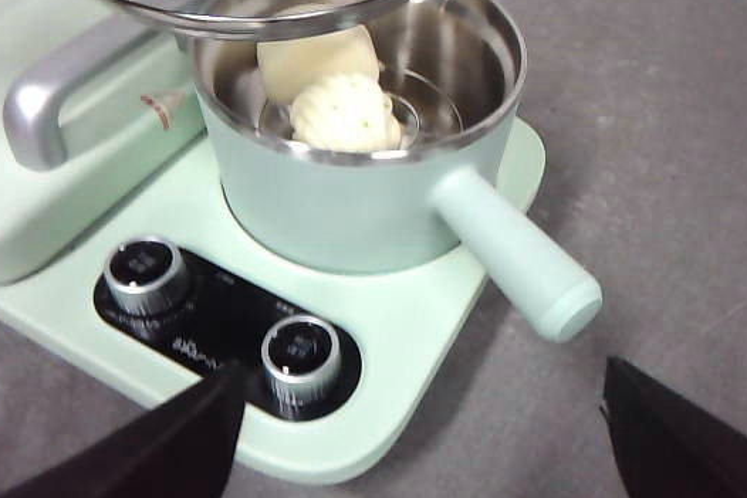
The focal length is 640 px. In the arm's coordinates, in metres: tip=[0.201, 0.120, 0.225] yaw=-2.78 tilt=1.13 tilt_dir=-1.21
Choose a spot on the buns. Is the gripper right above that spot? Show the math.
Buns: pixel (331, 88)
Going straight down, the gripper lands: below the picture
Error right in the picture ≈ -0.046 m
Error up in the picture ≈ 0.198 m
Picture right, in the arm's axes = (cos(yaw), sin(yaw)) = (cos(-2.78), sin(-2.78)) = (-0.935, -0.354)
Picture up, in the arm's axes = (-sin(yaw), cos(yaw)) = (0.354, -0.935)
Move = error right · picture right + error up · picture up = -0.046 · (-0.935, -0.354) + 0.198 · (0.354, -0.935) = (0.113, -0.169) m
New position = tip + move = (0.201, 0.120) + (0.113, -0.169) = (0.314, -0.049) m
Distance to move = √(0.113² + (-0.169)²) = 0.203 m
Lined up (within 0.02 m)? 0.203 ≥ 0.02, so no
